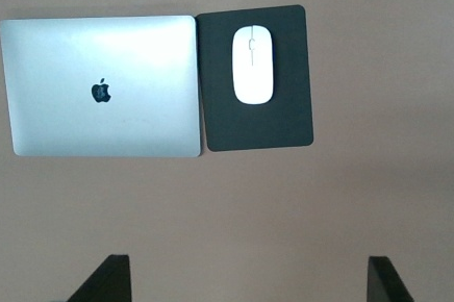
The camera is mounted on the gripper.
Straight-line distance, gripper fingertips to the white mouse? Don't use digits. Eighteen inches.
